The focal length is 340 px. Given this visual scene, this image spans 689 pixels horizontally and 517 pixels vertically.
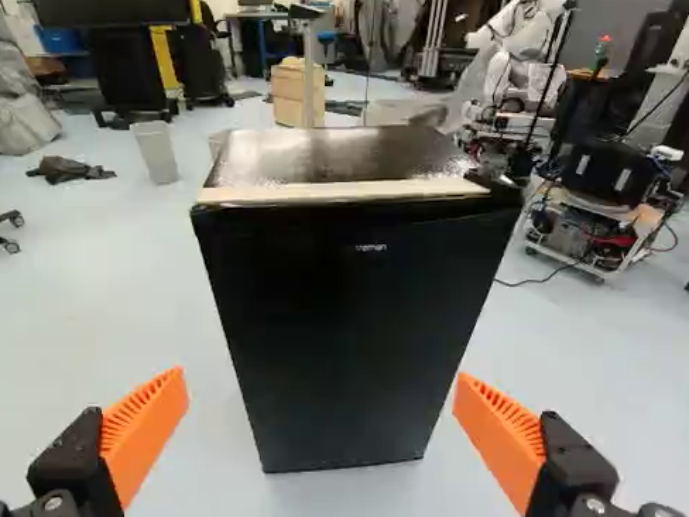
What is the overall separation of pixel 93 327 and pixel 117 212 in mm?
1140

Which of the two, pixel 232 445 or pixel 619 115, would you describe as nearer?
pixel 232 445

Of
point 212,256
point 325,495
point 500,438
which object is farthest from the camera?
point 325,495

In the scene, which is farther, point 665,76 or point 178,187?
point 178,187

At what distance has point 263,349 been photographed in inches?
23.17

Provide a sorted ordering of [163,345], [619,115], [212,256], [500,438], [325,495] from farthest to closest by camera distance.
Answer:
[619,115], [163,345], [325,495], [212,256], [500,438]

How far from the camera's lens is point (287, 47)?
22.498ft

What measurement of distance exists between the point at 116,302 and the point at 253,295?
127.7 centimetres

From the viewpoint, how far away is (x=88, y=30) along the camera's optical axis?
11.339 ft

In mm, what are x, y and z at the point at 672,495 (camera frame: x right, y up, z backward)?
(900, -643, -853)

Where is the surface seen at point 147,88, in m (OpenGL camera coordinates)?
(-2.202, 1.886, -3.891)

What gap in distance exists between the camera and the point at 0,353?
1.16 m

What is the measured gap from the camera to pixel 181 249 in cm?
183.0

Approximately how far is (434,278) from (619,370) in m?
1.14

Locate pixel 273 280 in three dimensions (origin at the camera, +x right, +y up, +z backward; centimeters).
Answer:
(-10.9, -3.5, -51.2)

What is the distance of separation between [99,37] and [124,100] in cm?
60.1

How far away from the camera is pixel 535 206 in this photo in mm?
1804

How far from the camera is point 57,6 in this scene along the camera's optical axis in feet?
10.69

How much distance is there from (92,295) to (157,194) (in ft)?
3.83

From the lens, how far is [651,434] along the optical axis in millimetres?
1005

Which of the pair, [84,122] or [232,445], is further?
[84,122]

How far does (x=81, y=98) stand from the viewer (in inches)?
199.69

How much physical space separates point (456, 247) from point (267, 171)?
320mm
